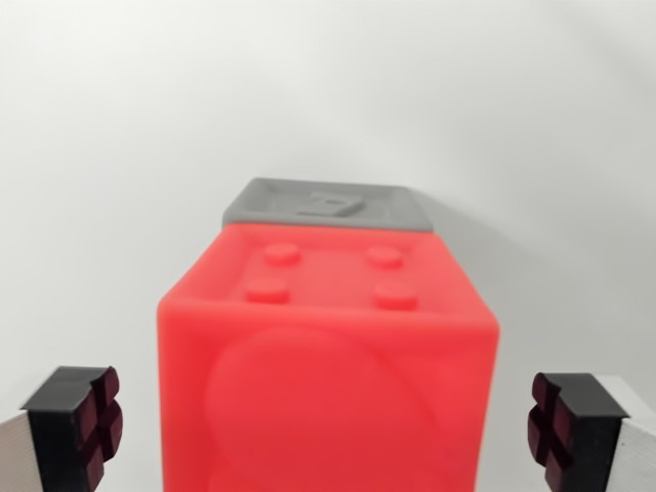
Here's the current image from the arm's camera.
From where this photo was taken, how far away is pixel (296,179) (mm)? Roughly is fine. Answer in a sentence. Along the camera's viewing axis, pixel (296,179) is 181 mm out.
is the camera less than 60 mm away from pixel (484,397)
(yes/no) No.
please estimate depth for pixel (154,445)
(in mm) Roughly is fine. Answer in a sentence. Measured from the camera, pixel (154,445) is 211 mm away.
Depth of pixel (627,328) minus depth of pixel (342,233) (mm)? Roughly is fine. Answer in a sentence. Along the depth axis, pixel (627,328) lies beyond pixel (342,233) by 67 mm.
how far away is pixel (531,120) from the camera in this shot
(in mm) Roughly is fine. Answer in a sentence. The depth of pixel (531,120) is 176 mm.
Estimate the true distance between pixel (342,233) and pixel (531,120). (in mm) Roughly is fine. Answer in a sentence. The real-world distance between pixel (342,233) and pixel (531,120) is approximately 88 mm.
